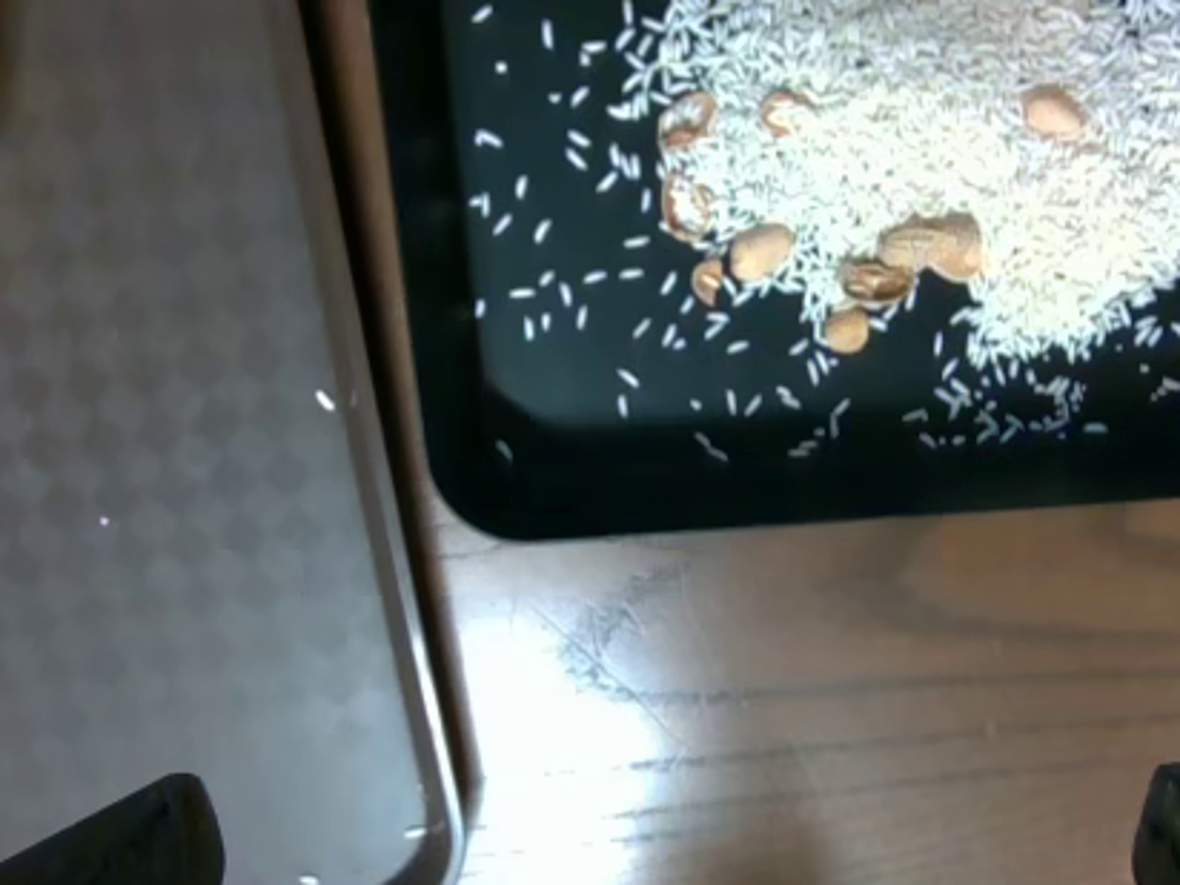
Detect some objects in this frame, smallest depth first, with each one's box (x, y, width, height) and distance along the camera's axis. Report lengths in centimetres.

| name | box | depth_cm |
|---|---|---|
| brown peanut | [759, 92, 57, 45] | 25.5 |
| brown peanut | [1022, 86, 66, 54] | 25.5 |
| brown peanut | [659, 92, 57, 60] | 25.6 |
| brown peanut | [662, 172, 51, 71] | 26.1 |
| brown peanut | [730, 223, 66, 61] | 26.5 |
| brown peanut | [842, 261, 72, 45] | 26.7 |
| brown peanut | [822, 306, 49, 49] | 27.1 |

